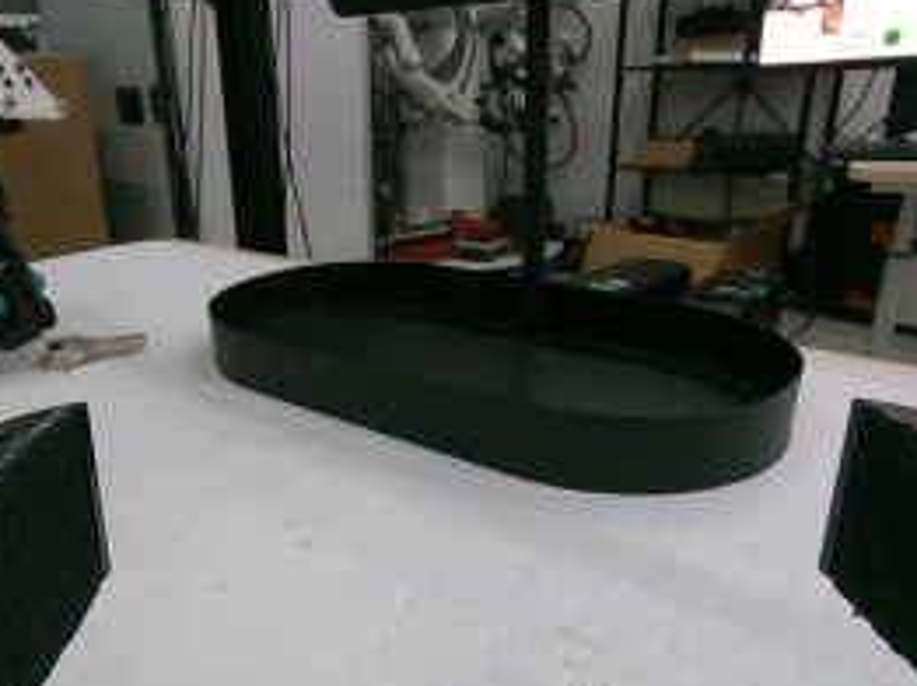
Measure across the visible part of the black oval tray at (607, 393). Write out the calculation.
Real size ≈ 24.9 cm
Opposite edges: (214, 331), (788, 421)
Size in pixels = √((788 − 214)² + (421 − 331)²) = 581 px
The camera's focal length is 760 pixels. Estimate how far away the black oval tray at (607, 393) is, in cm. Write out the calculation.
Distance from the camera = focal length × real size ÷ size in pixels = 760 × 24.9 ÷ 581 = 32.6 cm
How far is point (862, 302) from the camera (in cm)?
250.5
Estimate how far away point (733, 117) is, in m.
3.021
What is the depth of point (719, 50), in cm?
285.3
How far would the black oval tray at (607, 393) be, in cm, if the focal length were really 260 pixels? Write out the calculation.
Distance from the camera = focal length × real size ÷ size in pixels = 260 × 24.9 ÷ 581 = 11.1 cm
